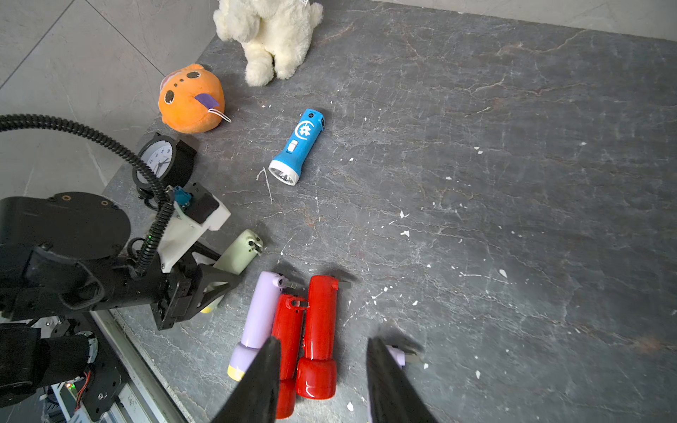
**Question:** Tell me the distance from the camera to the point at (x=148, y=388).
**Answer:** The distance from the camera to the point at (x=148, y=388) comes out to 13.8 in.

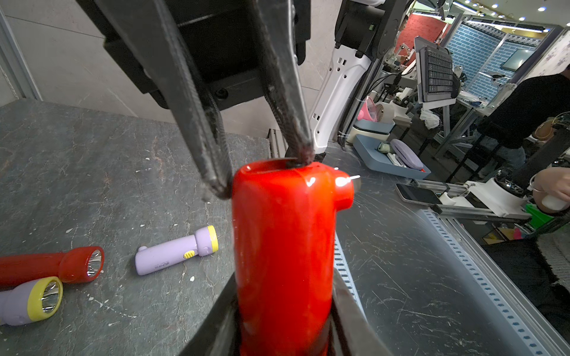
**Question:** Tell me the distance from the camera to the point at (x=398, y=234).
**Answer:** The distance from the camera to the point at (x=398, y=234) comes out to 20.7 in.

